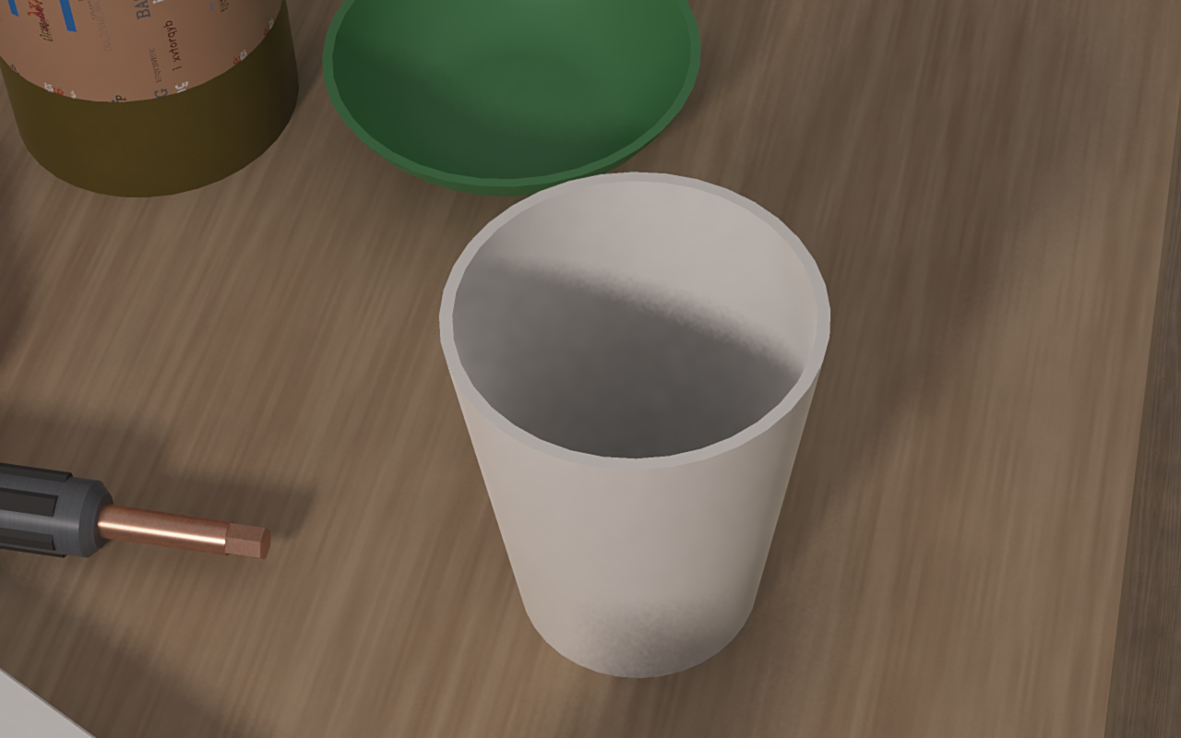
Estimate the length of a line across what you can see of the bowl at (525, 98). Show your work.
Physical size: about 10.5 cm
Endpoints: (329, 98), (686, 98)
Size in pixels = 686 - 329 = 357 px
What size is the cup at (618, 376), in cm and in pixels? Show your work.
Physical size: about 12.5 cm
Endpoints: (544, 638), (676, 175)
Size in pixels = sqrt((676 - 544)^2 + (638 - 175)^2) = 481 px
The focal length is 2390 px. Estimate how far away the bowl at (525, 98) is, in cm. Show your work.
Depth = focal length * physical size / size in pixels = 2390 * 10.5 / 357 = 70.3 cm
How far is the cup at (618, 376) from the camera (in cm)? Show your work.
Depth = focal length * physical size / size in pixels = 2390 * 12.5 / 481 = 62.1 cm
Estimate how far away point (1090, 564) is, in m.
0.624
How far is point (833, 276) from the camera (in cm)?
69.0
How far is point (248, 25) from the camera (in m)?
0.691
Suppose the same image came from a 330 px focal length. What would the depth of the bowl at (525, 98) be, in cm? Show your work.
Depth = focal length * physical size / size in pixels = 330 * 10.5 / 357 = 9.7 cm
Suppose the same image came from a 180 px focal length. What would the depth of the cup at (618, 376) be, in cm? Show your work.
Depth = focal length * physical size / size in pixels = 180 * 12.5 / 481 = 4.7 cm
